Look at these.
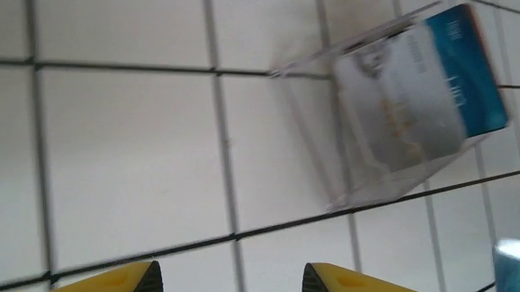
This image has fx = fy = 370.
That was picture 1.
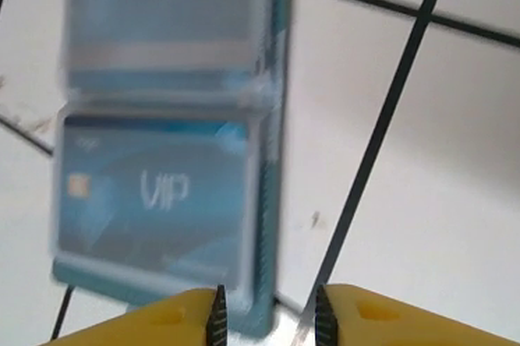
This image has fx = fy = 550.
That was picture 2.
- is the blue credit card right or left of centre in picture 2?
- left
